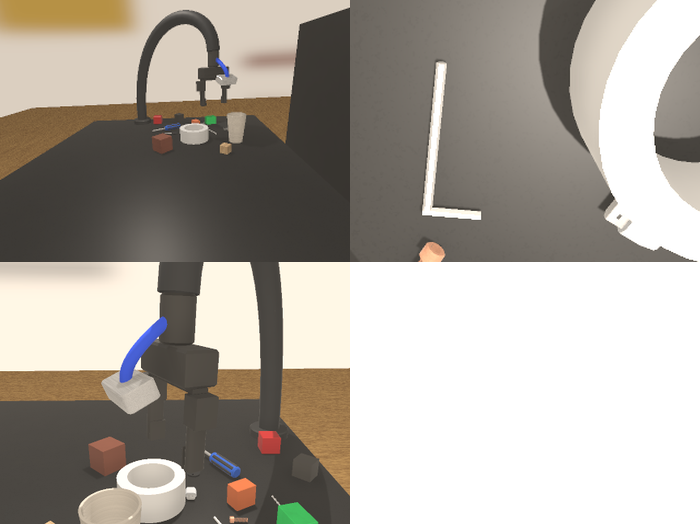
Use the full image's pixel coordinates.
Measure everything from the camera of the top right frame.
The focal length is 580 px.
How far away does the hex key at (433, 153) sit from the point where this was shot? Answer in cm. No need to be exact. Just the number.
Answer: 22
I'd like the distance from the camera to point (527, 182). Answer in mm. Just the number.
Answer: 238
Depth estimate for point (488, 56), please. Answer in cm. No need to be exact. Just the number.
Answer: 22
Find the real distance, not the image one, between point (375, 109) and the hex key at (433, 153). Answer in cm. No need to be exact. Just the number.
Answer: 3
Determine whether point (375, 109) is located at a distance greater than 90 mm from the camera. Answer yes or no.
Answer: yes
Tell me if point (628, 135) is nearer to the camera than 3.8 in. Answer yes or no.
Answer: no
